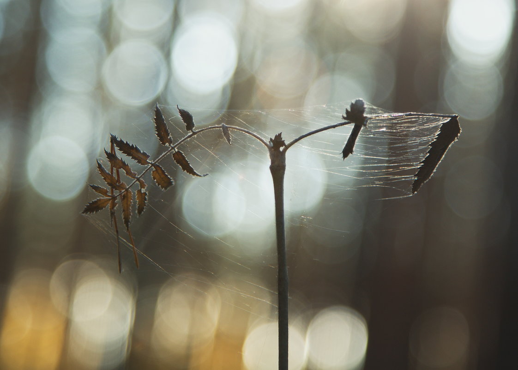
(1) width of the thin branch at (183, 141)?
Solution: 0.2 cm
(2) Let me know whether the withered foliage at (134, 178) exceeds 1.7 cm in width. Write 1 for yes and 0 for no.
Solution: 1
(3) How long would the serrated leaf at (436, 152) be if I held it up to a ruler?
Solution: 3.9 cm
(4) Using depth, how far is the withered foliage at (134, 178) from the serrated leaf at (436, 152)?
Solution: 13.7 cm
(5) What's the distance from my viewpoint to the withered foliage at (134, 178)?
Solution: 21.5 cm
